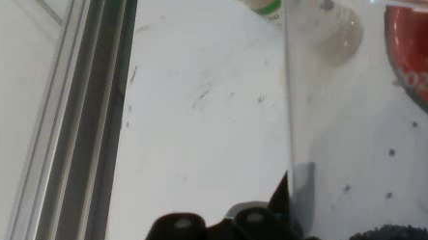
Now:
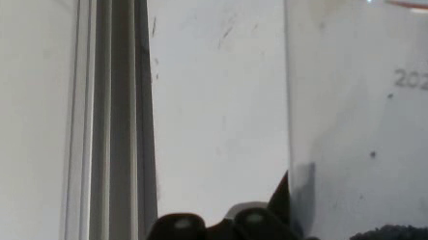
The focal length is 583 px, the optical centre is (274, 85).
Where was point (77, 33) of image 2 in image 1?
[56, 65]
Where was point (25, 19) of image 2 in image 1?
[7, 44]
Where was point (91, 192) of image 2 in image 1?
[38, 228]
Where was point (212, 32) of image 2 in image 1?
[189, 91]
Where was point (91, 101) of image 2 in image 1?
[56, 136]
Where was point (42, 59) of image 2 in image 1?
[15, 85]
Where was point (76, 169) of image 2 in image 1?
[28, 202]
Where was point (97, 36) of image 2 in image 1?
[75, 72]
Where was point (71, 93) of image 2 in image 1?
[38, 124]
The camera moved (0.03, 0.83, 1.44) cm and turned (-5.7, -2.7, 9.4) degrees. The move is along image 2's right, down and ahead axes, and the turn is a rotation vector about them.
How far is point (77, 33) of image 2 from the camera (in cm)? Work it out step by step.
Match in image 1: (56, 65)
Lens distortion: small
Corrected for the turn = (56, 65) rotated by (5.7, 2.7, -9.4) degrees = (81, 41)
Parallax in y = 41 - 33 = 8 px, too small to triangulate
Estimated depth ≈ 71.6 cm
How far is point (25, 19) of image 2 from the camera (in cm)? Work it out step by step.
Match in image 1: (7, 44)
Lens distortion: small
Corrected for the turn = (7, 44) rotated by (5.7, 2.7, -9.4) degrees = (30, 28)
Parallax in y = 28 - 19 = 9 px, too small to triangulate
Estimated depth ≈ 72.4 cm
